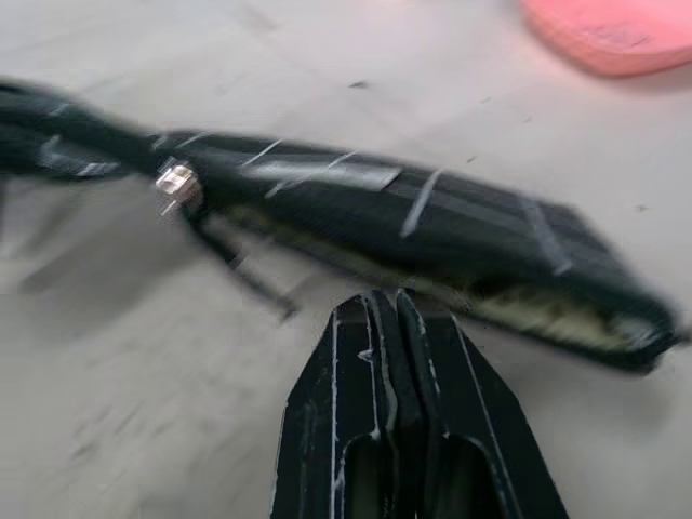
- the spot at pixel (295, 409) z distance from camera: 6.3 centimeters.
- farther of the metal slider at (173, 182) and the spot at pixel (180, 421): The spot at pixel (180, 421).
- the spot at pixel (418, 117) depth from viewpoint: 27.1 centimeters.
